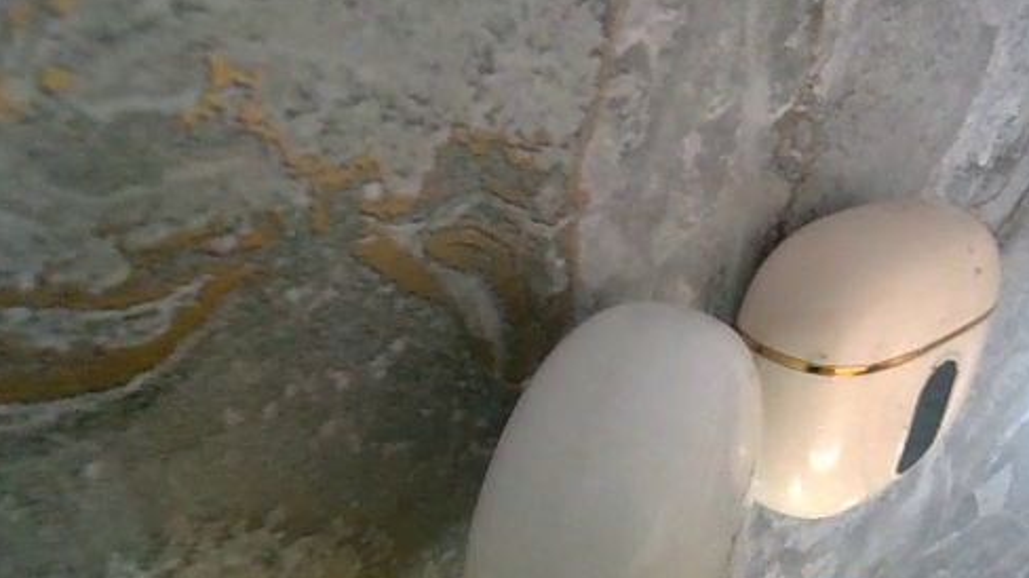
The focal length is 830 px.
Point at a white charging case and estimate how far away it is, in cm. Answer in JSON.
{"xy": [869, 309], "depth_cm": 10.4}
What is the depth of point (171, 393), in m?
0.070
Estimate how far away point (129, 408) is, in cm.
6.8
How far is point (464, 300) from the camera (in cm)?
8.8
